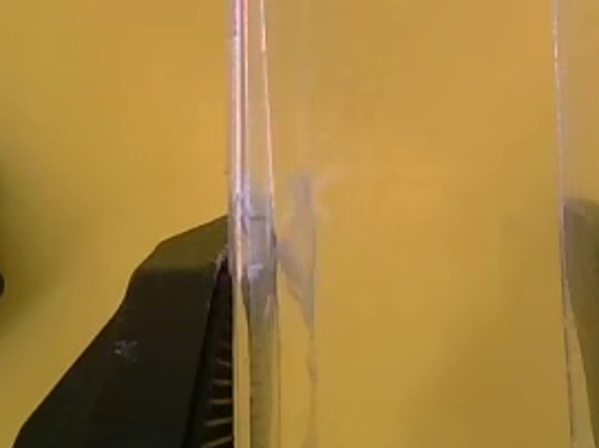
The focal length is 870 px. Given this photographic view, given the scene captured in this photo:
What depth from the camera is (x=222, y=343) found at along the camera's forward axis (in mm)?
74

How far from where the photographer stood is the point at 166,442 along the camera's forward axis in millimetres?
63

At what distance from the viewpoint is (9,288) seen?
0.171 m

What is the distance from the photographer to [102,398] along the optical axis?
67 mm

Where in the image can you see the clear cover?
(418,232)

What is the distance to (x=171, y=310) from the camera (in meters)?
0.073
